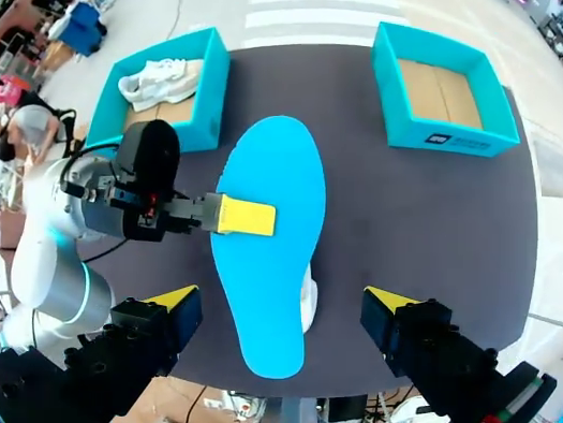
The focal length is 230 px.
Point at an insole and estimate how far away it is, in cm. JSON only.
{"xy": [272, 169], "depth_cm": 17.6}
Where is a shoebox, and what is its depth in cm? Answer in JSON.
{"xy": [444, 102], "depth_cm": 46.7}
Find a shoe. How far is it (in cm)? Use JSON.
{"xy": [167, 81], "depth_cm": 46.8}
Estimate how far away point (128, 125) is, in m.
0.560
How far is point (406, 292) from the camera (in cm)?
44.5
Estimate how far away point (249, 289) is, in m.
0.166
